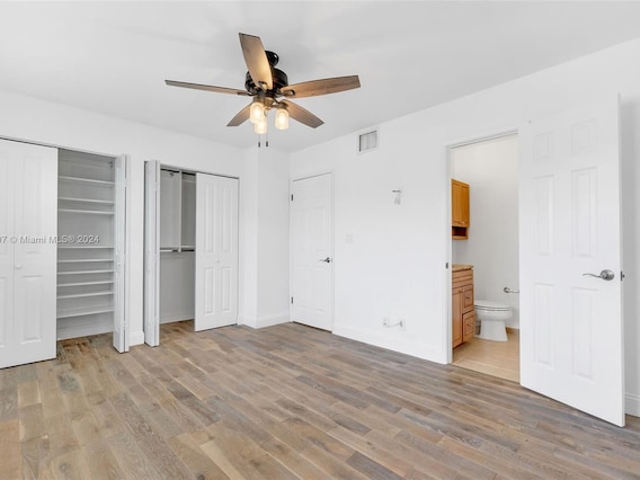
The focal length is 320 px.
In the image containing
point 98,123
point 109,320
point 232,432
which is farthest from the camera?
point 109,320

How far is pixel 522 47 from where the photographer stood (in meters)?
2.33

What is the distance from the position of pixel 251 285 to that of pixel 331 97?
2763mm

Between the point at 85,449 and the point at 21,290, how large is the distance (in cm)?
214

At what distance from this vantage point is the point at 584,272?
2285mm

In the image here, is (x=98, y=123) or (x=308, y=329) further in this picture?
(x=308, y=329)

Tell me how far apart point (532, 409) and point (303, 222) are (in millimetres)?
3334

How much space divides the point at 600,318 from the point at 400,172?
2127mm

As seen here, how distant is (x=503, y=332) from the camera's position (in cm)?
401

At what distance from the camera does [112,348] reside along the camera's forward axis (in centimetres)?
360

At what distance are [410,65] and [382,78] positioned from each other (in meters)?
0.26

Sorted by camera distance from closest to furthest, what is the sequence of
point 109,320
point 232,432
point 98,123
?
point 232,432 < point 98,123 < point 109,320

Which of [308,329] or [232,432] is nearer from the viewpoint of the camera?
[232,432]

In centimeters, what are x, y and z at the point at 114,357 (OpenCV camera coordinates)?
(-217, 124, 331)

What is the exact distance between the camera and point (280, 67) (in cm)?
249

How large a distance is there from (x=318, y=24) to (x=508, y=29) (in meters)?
1.27

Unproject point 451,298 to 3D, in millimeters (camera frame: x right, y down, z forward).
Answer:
(1324, 587, 3228)

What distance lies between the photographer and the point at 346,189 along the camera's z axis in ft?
13.5

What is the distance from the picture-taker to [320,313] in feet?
14.5

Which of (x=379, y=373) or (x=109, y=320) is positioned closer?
(x=379, y=373)

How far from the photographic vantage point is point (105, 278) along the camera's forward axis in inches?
169

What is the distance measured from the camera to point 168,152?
3991 mm

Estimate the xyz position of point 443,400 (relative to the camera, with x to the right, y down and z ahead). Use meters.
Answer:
(0.94, 1.23, 2.44)
